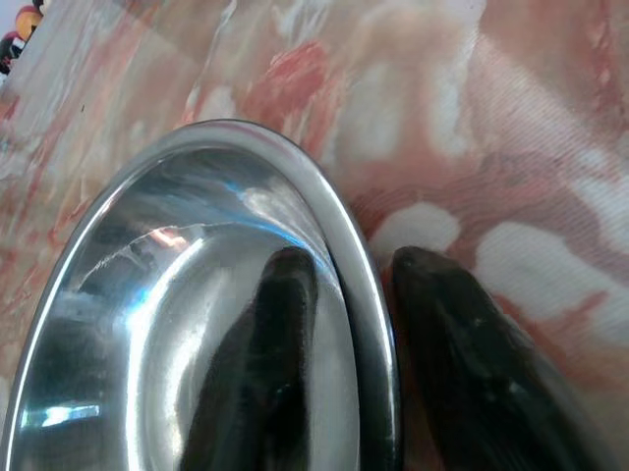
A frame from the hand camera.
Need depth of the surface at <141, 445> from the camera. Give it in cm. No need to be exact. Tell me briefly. The camera sees the surface at <141, 445> at a depth of 16 centimeters.
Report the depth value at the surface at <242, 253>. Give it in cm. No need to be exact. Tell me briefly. The surface at <242, 253> appears at a camera distance of 16 centimeters.
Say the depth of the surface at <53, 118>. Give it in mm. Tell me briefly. The camera sees the surface at <53, 118> at a depth of 421 millimeters.
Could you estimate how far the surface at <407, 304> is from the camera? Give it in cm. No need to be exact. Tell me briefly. The depth of the surface at <407, 304> is 9 centimeters.
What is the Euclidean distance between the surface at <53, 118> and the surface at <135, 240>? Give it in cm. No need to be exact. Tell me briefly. distance from the surface at <53, 118> to the surface at <135, 240> is roughly 34 centimeters
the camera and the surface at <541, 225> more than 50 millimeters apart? Yes.
